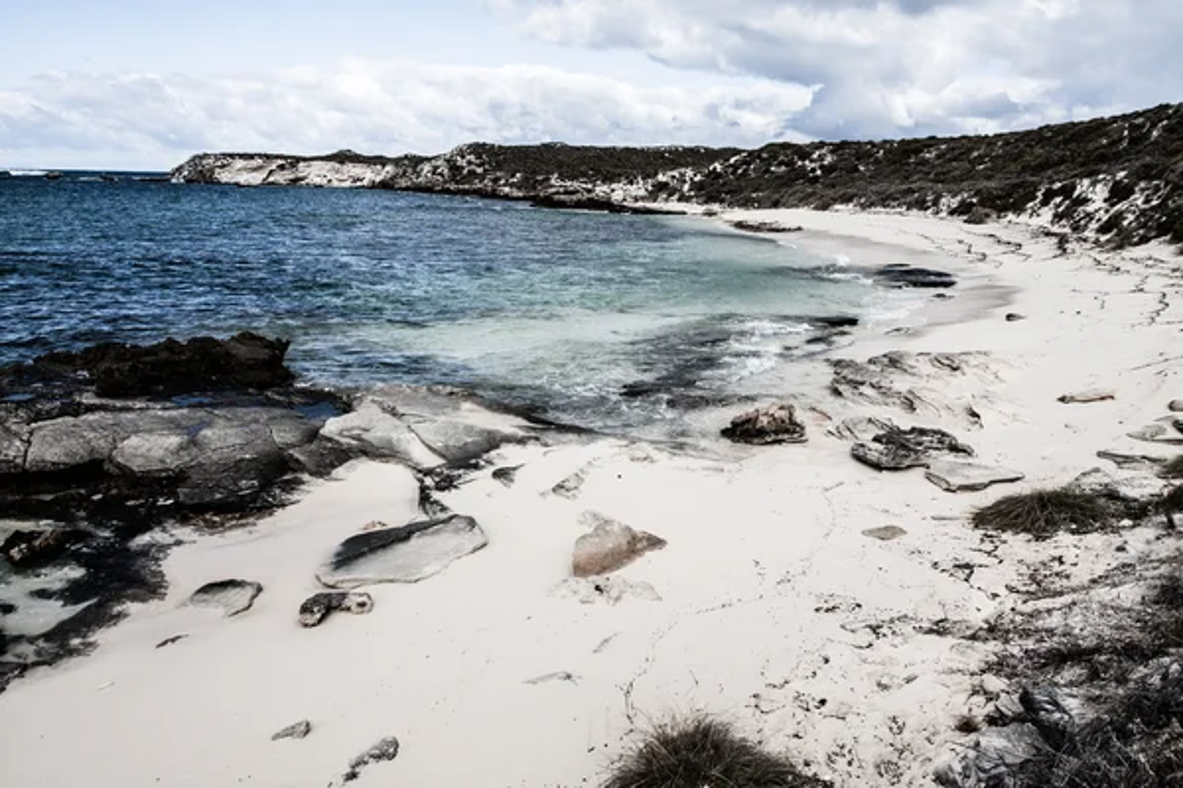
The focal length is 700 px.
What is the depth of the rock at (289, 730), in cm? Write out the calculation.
Endpoints: (271, 740), (310, 722)
Physical span ≈ 28.6 cm
Apparent span = √((310 − 271)² + (740 − 722)²) = 43 px
Depth = focal length × physical span / apparent span = 700 × 28.6 / 43 = 465.6 cm
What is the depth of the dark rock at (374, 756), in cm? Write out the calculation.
Endpoints: (343, 774), (400, 744)
Physical span ≈ 40.5 cm
Apparent span = √((400 − 343)² + (774 − 744)²) = 64 px
Depth = focal length × physical span / apparent span = 700 × 40.5 / 64 = 443.0 cm
